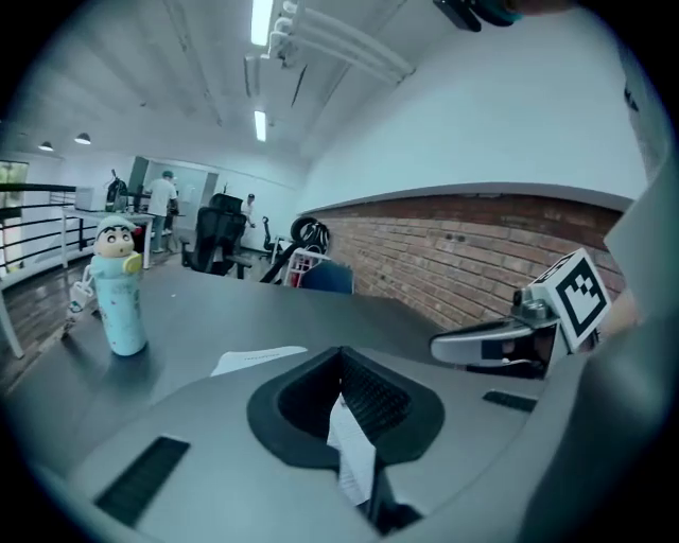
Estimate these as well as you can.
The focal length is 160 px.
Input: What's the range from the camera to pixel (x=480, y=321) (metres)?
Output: approx. 0.553 metres
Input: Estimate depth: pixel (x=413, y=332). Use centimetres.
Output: approx. 59.4 centimetres
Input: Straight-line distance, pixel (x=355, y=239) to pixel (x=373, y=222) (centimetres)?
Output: approx. 29.3 centimetres
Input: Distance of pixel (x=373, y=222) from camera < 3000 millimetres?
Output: yes
